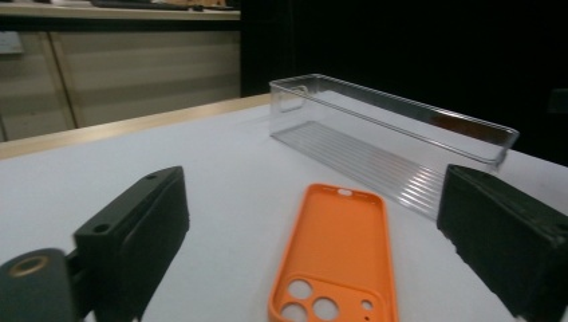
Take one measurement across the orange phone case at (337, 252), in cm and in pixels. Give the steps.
Physical size ≈ 8.2 cm
Edges: (284, 252), (389, 252)
Size in pixels = 389 - 284 = 105 px
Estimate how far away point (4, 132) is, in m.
1.12
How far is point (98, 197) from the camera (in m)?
0.26
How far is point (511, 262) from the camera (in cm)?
6.7
